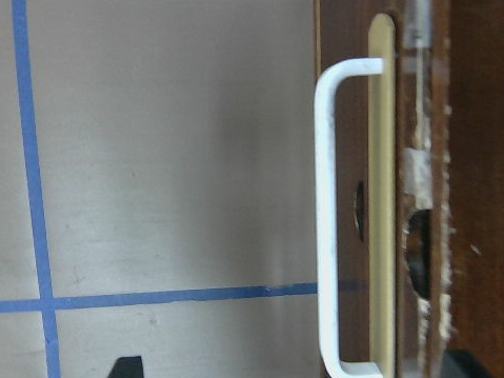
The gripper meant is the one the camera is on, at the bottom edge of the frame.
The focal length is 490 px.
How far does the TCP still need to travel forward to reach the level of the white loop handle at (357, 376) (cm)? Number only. 8.7
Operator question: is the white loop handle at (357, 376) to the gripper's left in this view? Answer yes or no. No
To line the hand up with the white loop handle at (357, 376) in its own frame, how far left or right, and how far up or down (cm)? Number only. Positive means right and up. 4.2, -4.9
